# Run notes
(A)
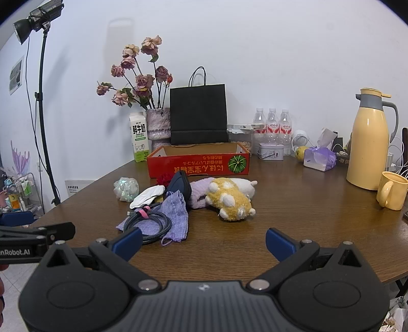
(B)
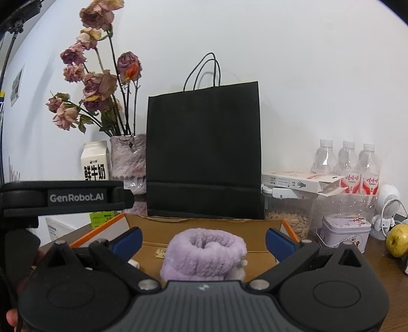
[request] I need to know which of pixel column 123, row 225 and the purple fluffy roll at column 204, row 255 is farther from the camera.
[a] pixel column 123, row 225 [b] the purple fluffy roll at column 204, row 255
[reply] a
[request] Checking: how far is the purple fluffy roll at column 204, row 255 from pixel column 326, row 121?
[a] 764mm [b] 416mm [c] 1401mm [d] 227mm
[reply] b
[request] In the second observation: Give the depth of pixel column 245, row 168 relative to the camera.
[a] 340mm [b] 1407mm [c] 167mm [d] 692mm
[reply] a
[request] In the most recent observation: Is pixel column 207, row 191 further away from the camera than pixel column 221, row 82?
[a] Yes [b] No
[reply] b
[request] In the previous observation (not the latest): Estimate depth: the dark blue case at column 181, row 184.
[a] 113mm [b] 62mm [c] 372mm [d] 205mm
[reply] c
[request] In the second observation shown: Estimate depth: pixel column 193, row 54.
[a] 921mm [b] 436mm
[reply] b
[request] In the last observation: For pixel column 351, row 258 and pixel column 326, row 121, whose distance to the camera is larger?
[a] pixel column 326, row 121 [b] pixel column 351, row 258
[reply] a
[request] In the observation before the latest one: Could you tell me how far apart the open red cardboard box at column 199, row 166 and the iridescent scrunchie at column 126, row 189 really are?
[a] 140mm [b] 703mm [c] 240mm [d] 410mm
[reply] c
